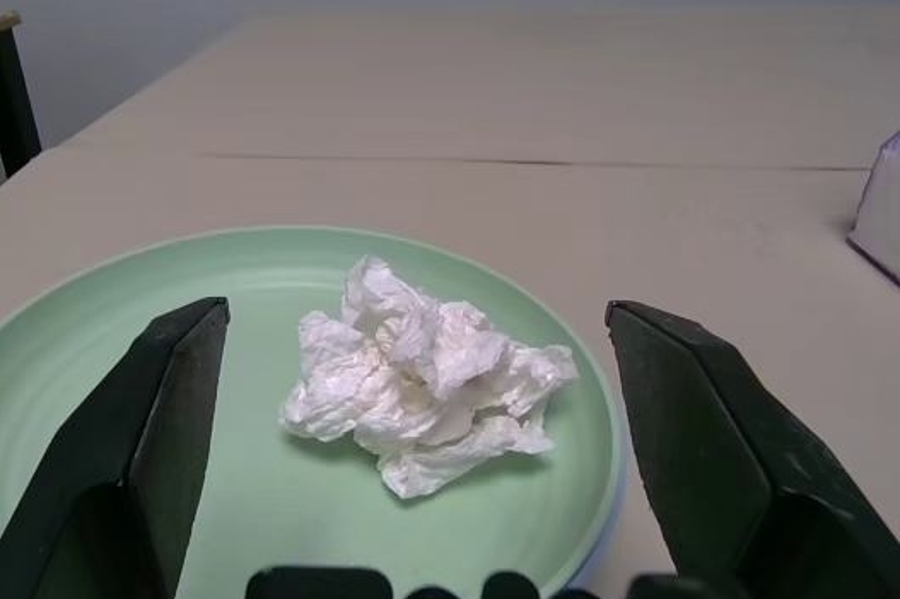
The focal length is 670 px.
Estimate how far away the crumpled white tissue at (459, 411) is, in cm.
18.7
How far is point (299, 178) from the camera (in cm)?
41.8
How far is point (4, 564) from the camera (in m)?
0.07
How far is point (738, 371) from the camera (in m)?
0.09
